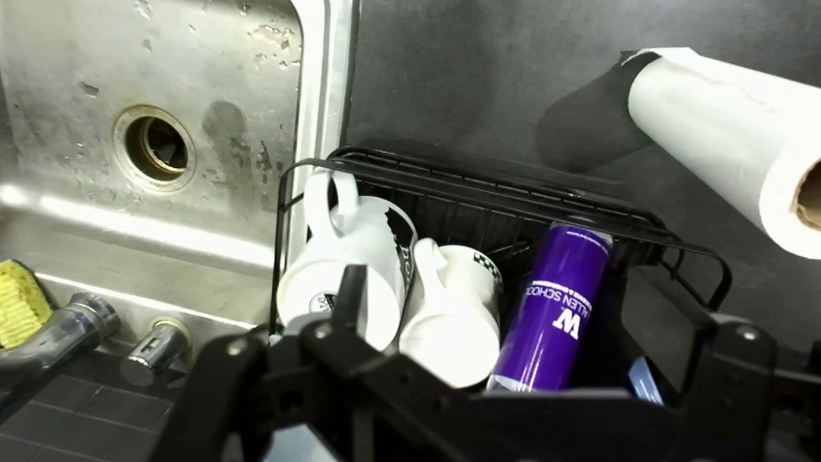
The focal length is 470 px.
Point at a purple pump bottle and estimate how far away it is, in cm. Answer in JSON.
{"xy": [554, 302], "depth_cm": 31.2}
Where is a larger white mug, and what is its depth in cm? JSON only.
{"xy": [378, 246], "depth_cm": 32.1}
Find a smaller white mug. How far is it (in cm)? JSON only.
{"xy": [459, 334], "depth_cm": 32.2}
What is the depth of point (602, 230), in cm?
32.7
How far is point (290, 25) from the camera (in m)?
0.513
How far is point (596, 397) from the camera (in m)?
0.094
